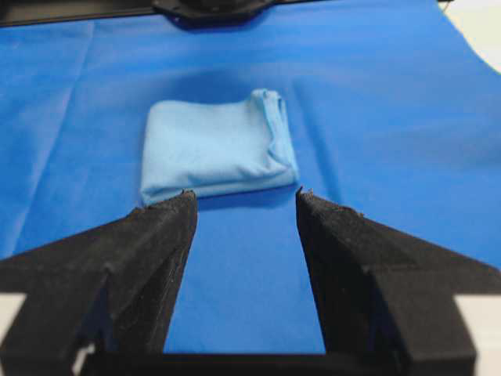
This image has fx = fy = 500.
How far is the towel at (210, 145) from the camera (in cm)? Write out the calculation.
Physical size ≈ 14.7 cm
Opposite edges: (143, 154), (289, 135)
Size in pixels = sqrt((289 - 143)^2 + (154 - 135)^2) = 147 px
Distance = focal length * physical size / size in pixels = 500 * 14.7 / 147 = 50.0 cm
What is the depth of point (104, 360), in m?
0.086
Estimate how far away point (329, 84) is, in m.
0.609
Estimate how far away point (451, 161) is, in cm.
48.6
